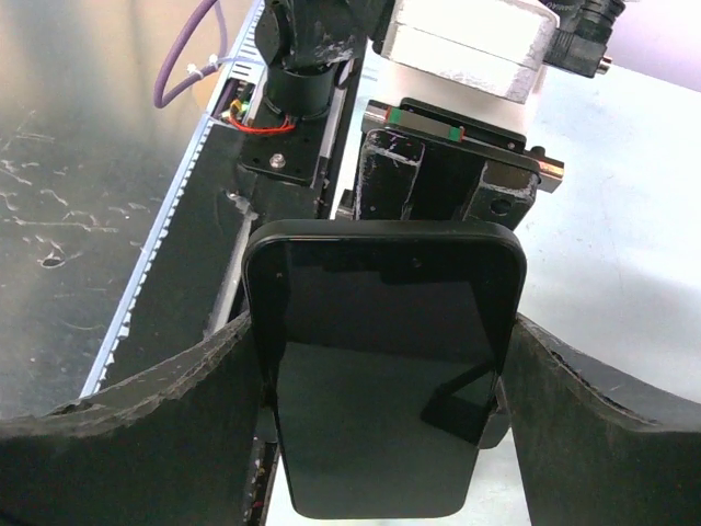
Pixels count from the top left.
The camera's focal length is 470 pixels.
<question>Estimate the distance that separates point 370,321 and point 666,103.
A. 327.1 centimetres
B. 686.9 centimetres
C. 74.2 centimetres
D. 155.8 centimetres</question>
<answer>C</answer>
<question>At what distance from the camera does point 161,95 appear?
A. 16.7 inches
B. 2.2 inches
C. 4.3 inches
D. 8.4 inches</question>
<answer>A</answer>
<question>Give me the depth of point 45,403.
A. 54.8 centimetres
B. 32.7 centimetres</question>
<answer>B</answer>
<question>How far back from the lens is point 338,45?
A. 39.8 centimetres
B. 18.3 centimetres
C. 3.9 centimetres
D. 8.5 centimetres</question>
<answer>A</answer>
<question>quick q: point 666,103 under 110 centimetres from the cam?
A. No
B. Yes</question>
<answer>B</answer>
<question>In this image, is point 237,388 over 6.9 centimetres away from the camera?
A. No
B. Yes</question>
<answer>B</answer>
